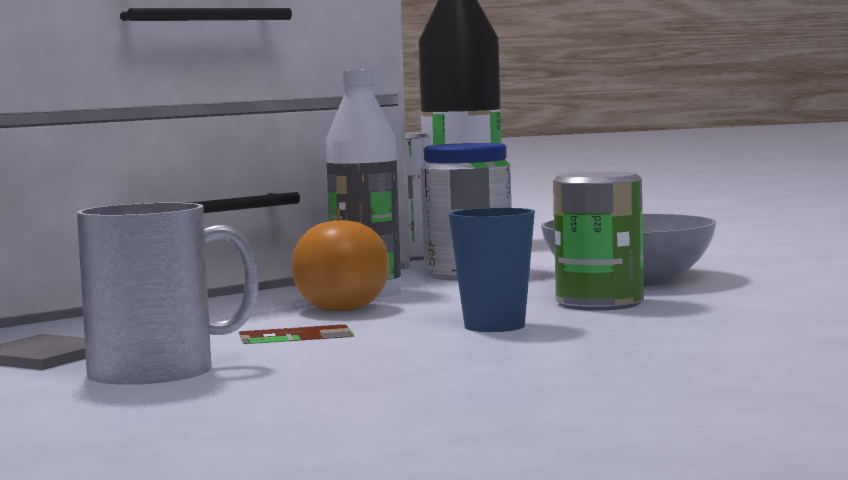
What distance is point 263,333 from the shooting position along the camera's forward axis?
1.155m

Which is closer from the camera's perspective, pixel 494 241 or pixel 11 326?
pixel 494 241

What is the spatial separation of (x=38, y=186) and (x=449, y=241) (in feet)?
1.277

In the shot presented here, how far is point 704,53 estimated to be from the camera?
415.1 cm

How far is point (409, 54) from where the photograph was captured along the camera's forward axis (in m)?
3.944

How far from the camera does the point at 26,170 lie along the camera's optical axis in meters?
1.217

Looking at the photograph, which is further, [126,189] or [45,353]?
[126,189]

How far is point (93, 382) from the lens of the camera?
996 mm

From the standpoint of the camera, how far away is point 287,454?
0.793 meters

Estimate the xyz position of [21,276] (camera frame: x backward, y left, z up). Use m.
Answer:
(-1.221, 0.334, -0.030)

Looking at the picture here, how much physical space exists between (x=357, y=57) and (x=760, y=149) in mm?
1914

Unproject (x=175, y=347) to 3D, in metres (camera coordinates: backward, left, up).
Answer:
(-0.990, 0.167, -0.072)

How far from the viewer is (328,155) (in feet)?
4.327

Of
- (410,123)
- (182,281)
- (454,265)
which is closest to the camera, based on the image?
(182,281)

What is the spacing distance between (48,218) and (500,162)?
1.407ft

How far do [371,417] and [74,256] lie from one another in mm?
473

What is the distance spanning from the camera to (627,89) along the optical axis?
4106 mm
